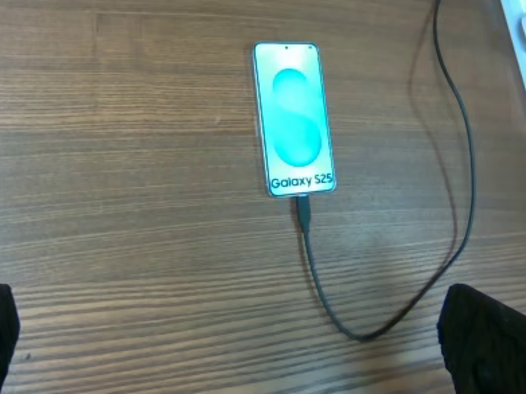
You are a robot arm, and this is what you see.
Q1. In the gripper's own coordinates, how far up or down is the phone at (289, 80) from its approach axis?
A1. 49 millimetres down.

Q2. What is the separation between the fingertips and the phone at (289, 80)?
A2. 342 millimetres.

